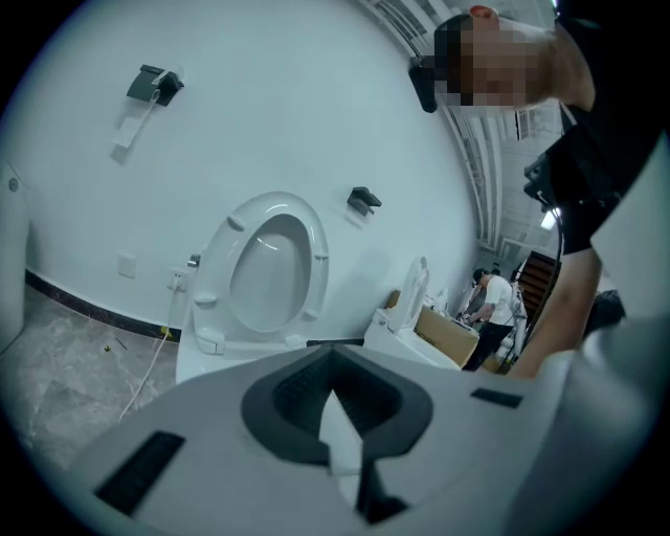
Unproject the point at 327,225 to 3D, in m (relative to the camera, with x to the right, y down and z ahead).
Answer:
(-0.037, -0.223, 0.849)

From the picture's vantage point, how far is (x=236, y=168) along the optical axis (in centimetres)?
52.3

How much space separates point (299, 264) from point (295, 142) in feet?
1.92

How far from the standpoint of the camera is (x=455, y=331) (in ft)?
3.09

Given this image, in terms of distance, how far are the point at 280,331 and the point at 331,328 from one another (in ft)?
2.67

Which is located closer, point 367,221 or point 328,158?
point 328,158

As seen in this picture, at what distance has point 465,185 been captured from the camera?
1809 mm

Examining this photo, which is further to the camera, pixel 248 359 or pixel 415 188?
pixel 415 188

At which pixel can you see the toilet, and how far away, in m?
(267, 262), 0.425 m

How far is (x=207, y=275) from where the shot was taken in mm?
289

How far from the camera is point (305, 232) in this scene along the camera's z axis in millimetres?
440

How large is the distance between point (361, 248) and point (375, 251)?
14.6 cm

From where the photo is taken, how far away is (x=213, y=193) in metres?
0.51

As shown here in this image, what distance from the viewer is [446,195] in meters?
1.52

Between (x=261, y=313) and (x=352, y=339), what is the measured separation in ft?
3.73

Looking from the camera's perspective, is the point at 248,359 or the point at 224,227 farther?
the point at 248,359

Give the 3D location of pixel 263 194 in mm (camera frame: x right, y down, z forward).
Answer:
(-177, -181, 359)

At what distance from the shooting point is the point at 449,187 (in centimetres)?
151.9
